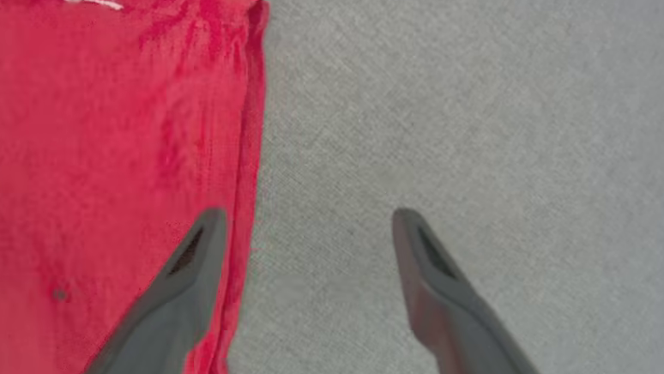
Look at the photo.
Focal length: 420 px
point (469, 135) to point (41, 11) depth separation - 7 centimeters.
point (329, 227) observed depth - 22 centimeters.
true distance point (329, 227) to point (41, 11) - 17 centimeters.
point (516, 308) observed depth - 26 centimeters.
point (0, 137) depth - 17 centimeters.
